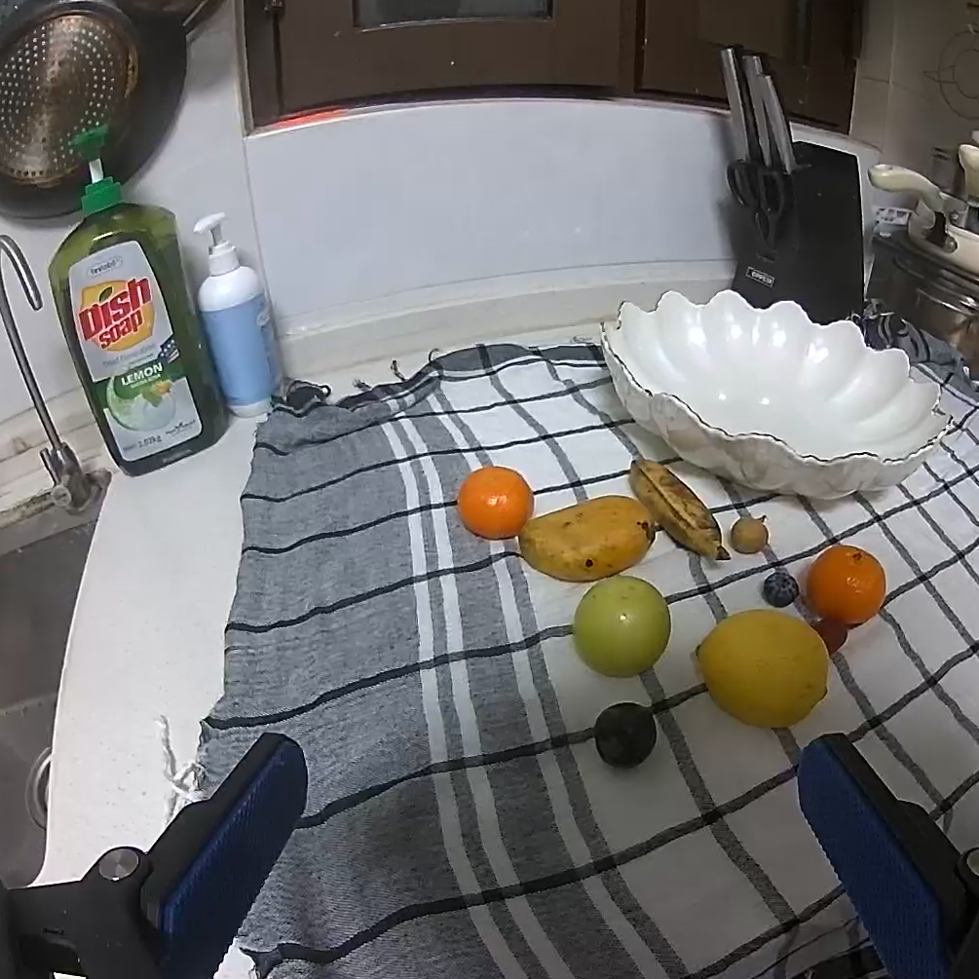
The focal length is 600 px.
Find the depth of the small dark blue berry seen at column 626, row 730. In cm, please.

approximately 25.4 cm

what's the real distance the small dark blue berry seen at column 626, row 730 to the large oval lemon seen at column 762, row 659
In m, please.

approximately 0.067 m

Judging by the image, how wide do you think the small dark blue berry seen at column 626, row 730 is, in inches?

approximately 1.1 in

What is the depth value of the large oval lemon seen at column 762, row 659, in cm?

approximately 25.0 cm

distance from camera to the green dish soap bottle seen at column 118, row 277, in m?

approximately 0.315 m

